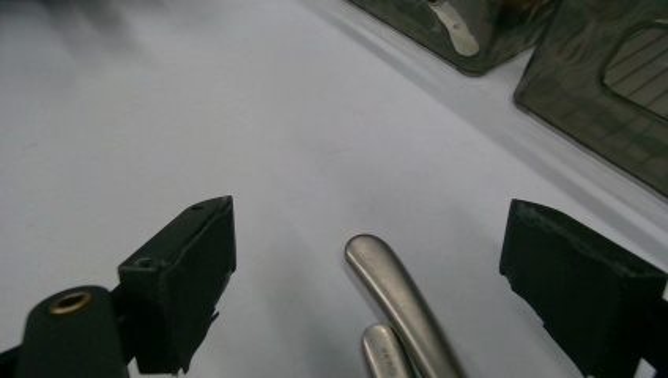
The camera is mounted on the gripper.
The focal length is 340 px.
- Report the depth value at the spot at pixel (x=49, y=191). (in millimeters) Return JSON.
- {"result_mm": 167}
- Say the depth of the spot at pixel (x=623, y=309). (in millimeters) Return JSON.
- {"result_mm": 60}
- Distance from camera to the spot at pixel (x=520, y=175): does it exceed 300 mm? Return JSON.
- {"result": false}
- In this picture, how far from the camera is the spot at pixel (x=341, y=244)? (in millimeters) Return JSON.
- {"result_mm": 144}
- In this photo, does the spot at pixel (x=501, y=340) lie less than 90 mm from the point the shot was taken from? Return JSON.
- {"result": false}
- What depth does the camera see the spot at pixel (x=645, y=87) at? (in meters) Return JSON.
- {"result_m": 0.137}
